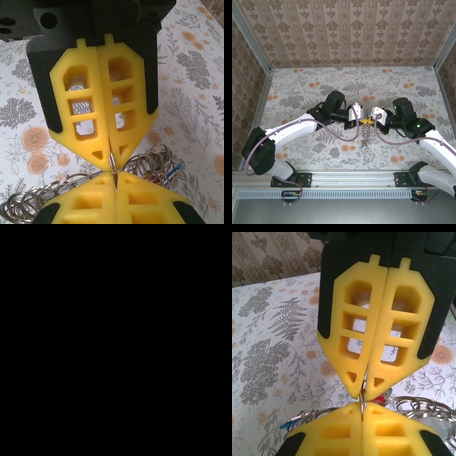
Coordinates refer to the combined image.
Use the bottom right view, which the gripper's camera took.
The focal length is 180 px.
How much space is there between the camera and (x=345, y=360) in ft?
0.280

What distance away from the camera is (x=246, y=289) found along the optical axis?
60.2 centimetres

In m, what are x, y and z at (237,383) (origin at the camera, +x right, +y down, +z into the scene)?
(-0.211, 0.079, 0.375)

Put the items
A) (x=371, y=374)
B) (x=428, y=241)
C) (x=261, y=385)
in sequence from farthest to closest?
(x=261, y=385) → (x=371, y=374) → (x=428, y=241)

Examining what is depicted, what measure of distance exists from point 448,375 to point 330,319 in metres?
0.278

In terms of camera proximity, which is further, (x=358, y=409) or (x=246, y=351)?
(x=246, y=351)

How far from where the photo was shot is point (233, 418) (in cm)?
32.9

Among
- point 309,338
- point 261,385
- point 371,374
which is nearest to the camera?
point 371,374

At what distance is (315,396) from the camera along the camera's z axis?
31.9 centimetres

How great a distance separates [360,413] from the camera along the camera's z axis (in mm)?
76

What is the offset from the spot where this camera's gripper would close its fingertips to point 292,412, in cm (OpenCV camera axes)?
(-9.5, 8.0, 21.8)

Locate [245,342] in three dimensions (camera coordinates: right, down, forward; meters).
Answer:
(-0.232, -0.004, 0.446)

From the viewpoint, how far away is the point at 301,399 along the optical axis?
0.322 metres

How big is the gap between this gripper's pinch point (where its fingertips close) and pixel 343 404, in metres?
0.215

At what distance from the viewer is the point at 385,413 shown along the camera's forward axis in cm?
7.5

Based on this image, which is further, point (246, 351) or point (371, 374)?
point (246, 351)

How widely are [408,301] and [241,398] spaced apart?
36.9 cm

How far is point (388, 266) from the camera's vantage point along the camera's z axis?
6.8cm

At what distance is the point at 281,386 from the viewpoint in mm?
347

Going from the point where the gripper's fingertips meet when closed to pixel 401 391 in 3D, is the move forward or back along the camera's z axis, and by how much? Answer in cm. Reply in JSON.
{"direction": "forward", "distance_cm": 19.5}

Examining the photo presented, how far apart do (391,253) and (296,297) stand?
0.479 metres

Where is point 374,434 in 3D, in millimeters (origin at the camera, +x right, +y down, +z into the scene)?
(10, 31, 61)

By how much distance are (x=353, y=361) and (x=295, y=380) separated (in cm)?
28.7

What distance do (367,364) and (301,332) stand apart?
358mm

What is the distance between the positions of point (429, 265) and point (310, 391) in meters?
0.300

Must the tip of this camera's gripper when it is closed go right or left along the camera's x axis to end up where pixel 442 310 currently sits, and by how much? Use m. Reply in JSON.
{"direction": "right", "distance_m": 0.029}

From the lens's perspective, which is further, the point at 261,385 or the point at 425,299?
the point at 261,385
